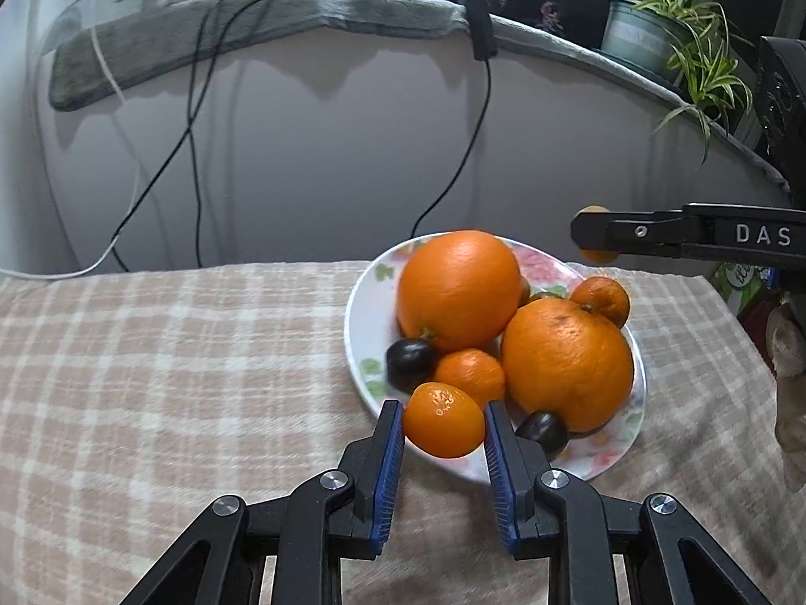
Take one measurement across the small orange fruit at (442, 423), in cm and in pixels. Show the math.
True size ≈ 2.3 cm
Opposite edges: (427, 452), (461, 391)
Size in the image = √((461 - 427)² + (452 - 391)²) = 70 px
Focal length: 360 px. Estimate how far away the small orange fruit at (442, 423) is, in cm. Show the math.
Distance = focal length · true size / size in the image = 360 · 2.3 / 70 = 11.8 cm
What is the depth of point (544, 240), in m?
0.490
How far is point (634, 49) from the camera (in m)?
0.348
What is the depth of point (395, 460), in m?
0.095
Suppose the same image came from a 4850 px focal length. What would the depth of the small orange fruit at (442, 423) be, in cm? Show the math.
Distance = focal length · true size / size in the image = 4850 · 2.3 / 70 = 159.4 cm
